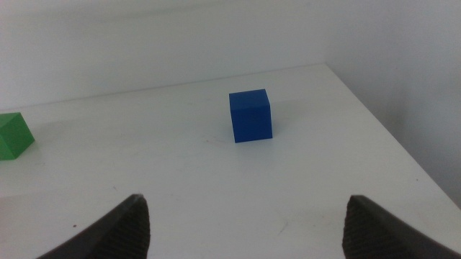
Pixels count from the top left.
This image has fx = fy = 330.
> What distance is the green cube seen at (16, 139) from the camera at?
roughly 47.4 cm
> I'm about to grab the blue cube seen at (250, 105). How wide is it?
roughly 5.0 cm
> From where this photo was taken, how far away is the blue cube seen at (250, 105)?
roughly 41.3 cm
> how far the green cube seen at (16, 139) from the blue cube seen at (250, 105)
roughly 34.3 cm
